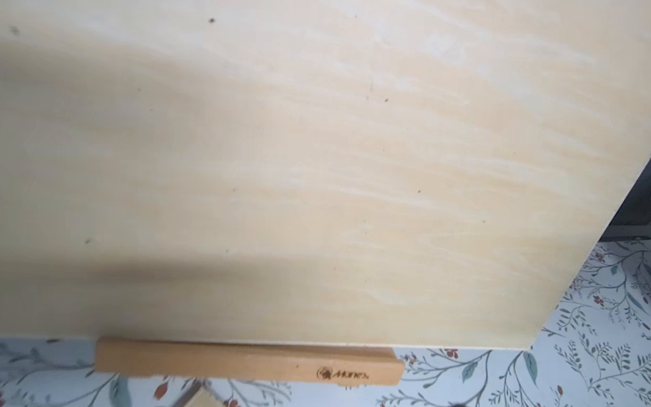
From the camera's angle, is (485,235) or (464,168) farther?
(485,235)

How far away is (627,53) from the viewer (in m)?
0.183

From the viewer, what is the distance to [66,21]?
0.129 metres

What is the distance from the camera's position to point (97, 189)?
15.2cm

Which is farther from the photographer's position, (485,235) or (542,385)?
(542,385)

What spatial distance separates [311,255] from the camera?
7.65 inches

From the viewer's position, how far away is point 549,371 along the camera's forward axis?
358 millimetres

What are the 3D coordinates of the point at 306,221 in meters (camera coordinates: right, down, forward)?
(-0.010, 0.009, 0.183)

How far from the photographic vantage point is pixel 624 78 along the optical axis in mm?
189

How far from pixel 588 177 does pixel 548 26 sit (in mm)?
94

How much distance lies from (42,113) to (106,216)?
46mm

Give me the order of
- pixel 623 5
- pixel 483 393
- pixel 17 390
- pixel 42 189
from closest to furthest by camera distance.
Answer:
pixel 42 189, pixel 623 5, pixel 17 390, pixel 483 393

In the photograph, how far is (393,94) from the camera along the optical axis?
0.162m

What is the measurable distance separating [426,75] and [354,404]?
0.742ft

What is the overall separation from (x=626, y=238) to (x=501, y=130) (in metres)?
0.569

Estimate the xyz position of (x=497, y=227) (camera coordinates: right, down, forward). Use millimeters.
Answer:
(101, 14, 216)

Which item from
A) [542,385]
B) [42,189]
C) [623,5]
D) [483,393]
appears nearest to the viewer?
[42,189]

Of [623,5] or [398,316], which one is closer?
[623,5]

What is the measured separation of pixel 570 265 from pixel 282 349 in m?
0.201

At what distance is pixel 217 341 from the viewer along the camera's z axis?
21.2 centimetres

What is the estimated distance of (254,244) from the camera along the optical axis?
0.599 feet

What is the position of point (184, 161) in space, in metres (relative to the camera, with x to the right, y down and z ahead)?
(-0.062, -0.017, 0.153)

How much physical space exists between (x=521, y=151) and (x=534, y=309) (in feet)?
0.433
